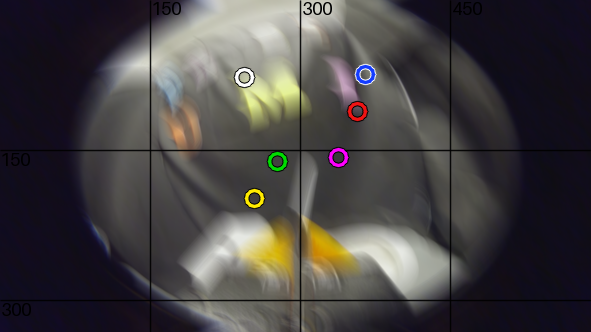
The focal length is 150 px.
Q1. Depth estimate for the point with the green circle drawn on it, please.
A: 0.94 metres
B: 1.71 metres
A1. A

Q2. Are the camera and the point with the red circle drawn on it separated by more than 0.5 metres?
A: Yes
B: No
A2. A

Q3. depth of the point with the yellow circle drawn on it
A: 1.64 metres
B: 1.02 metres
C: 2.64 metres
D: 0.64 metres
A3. B

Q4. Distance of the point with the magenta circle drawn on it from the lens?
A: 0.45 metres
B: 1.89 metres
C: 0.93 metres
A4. C

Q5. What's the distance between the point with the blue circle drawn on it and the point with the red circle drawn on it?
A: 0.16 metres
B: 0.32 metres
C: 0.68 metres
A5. B

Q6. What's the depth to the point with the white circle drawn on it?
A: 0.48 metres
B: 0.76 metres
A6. B

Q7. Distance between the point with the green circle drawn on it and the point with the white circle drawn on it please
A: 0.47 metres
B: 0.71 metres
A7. B

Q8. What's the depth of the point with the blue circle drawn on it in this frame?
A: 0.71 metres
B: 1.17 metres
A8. A

